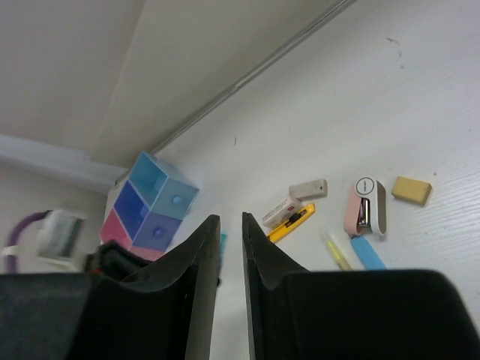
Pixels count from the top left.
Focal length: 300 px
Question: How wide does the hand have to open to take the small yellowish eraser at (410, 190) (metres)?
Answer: 0.023 metres

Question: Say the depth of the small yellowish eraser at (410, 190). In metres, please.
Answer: 0.310 metres

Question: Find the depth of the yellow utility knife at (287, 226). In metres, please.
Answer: 0.412 metres

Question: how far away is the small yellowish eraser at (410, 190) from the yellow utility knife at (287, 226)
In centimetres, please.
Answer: 16.2 centimetres

